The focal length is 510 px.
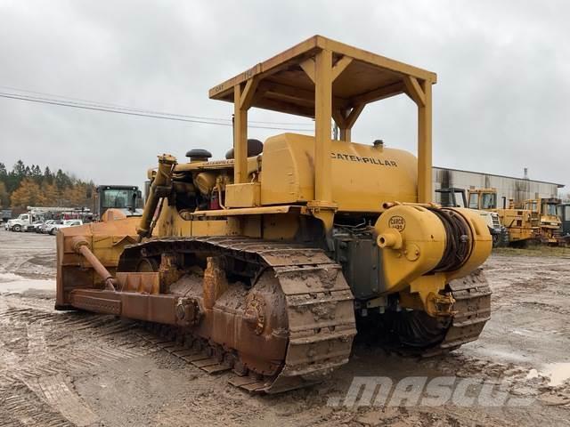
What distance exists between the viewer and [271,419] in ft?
12.5

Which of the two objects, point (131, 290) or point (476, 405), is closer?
point (476, 405)

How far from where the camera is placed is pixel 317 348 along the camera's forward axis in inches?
149

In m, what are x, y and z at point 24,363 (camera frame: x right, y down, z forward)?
(-2.69, 1.55, 5.32)

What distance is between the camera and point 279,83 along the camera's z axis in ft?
18.0

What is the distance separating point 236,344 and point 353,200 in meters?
1.72

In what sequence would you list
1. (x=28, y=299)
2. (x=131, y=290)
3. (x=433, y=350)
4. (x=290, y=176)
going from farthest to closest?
(x=28, y=299) → (x=131, y=290) → (x=433, y=350) → (x=290, y=176)

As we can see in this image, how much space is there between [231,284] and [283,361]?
4.30 feet

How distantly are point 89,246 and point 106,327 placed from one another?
1.49m

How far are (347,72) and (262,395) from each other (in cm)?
313

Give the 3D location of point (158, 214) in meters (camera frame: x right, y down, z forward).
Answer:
(-1.73, 0.02, 7.06)

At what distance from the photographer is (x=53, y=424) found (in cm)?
375

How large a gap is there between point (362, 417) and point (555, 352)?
3.22 metres

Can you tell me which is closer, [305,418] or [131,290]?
[305,418]

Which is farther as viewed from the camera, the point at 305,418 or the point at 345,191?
the point at 345,191

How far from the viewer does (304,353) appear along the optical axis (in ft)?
12.2

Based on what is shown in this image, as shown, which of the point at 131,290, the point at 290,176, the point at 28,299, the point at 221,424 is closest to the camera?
the point at 221,424

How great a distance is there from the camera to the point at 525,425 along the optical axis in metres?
3.77

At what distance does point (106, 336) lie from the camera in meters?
6.46

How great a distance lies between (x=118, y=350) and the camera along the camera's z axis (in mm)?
5801

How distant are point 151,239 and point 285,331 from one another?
2.97 meters

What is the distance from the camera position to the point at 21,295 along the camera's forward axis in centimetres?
979

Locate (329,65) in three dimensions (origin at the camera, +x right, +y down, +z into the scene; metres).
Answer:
(0.37, -1.26, 4.38)
